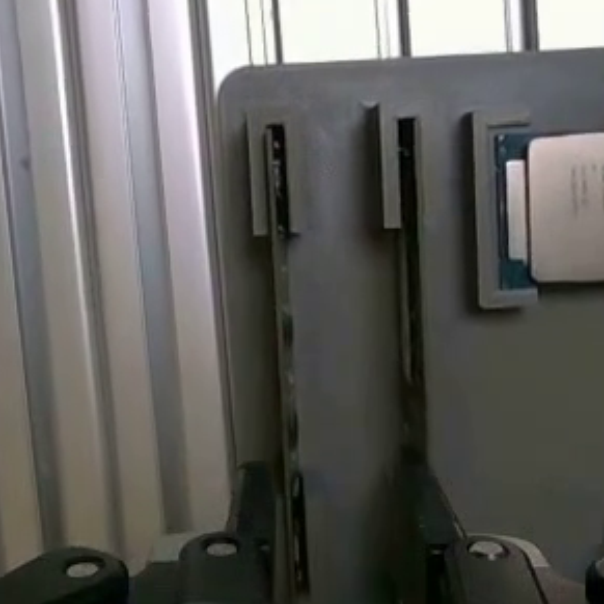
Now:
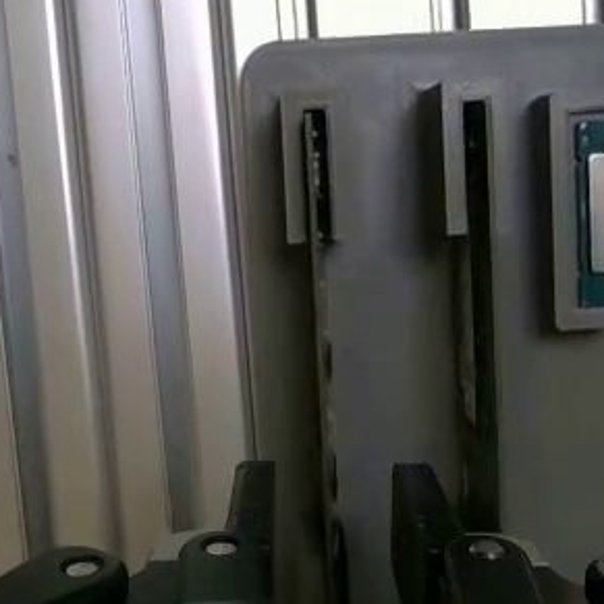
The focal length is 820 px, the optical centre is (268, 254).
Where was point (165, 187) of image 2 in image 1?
[154, 189]
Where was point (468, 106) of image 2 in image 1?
[401, 122]
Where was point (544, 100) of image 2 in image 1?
[469, 116]
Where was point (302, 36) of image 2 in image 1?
[269, 60]
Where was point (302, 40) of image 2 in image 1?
[268, 65]
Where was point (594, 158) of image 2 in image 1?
[510, 165]
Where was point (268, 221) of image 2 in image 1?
[241, 217]
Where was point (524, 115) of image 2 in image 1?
[453, 128]
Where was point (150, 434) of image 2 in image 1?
[142, 398]
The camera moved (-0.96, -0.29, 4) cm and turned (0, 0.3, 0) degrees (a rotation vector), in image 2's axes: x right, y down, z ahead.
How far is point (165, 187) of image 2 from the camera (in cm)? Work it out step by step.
Same point in image 1: (154, 189)
Lens distortion: small
Without the rotation = (154, 189) rotated by (0, -0.3, 0) degrees = (150, 189)
Shift in x = 150 - 165 = -15 px
Pixels from centre = 150 - 268 = -118 px
Depth = (focal length * move right - pixels from centre * move ahead) / shift = (820 * (-0.96) - (-118) * 4) / (-15) = (-787.2 - (-472)) / (-15) = -315.2 / (-15) = 21.0 cm
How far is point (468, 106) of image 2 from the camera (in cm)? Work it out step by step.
Same point in image 1: (401, 122)
Lens distortion: small
Without the rotation = (401, 122) rotated by (0, -0.3, 0) degrees = (397, 122)
Shift in x = 397 - 468 = -71 px
Pixels from centre = 397 - 268 = 129 px
Depth = (focal length * move right - pixels from centre * move ahead) / shift = (820 * (-0.96) - 129 * 4) / (-71) = (-787.2 - 516) / (-71) = -1303.2 / (-71) = 18.4 cm
